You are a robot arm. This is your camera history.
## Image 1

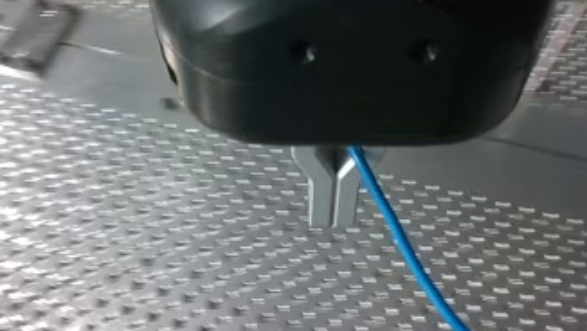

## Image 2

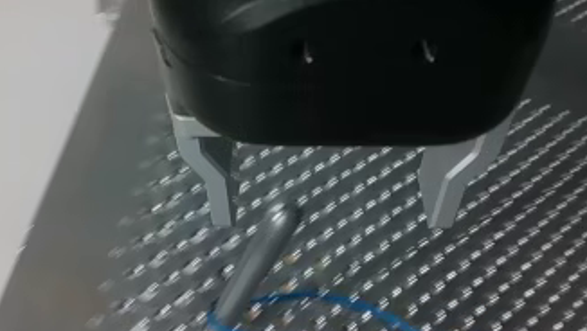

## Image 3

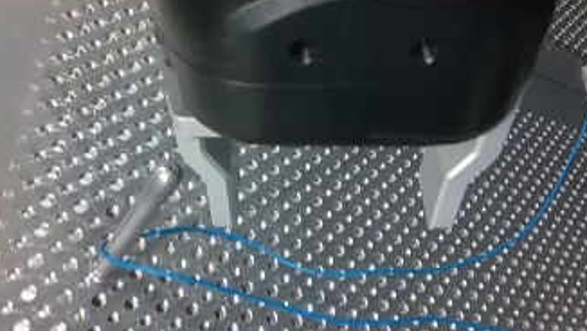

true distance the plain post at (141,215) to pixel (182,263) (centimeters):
13
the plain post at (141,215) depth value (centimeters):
26
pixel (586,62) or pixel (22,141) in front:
pixel (22,141)
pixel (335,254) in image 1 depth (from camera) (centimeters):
44
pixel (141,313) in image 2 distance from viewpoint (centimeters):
30
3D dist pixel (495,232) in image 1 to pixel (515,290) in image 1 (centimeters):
5
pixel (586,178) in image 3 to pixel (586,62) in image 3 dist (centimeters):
21
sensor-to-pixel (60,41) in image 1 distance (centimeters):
55
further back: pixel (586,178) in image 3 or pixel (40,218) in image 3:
pixel (586,178) in image 3
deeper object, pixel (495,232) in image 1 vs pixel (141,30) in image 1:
pixel (141,30) in image 1
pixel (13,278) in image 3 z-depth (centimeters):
33
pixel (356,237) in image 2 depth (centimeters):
36
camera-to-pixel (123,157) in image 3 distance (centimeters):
39
